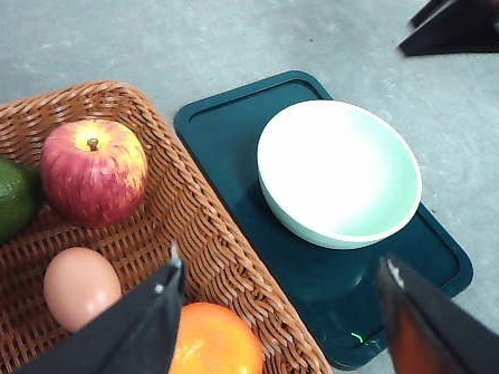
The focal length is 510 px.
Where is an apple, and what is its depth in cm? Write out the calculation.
Location: (92, 168)
Edges: (93, 120), (93, 226)
Span in pixels = 226 - 120 = 106 px
True span ≈ 7.5 cm
Distance from the camera = focal length * true span / span in pixels = 510 * 7.5 / 106 = 36.1 cm
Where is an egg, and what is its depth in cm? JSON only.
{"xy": [83, 285], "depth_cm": 31.7}
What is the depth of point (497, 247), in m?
0.474
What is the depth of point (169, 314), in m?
0.109
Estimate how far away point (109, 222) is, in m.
0.362
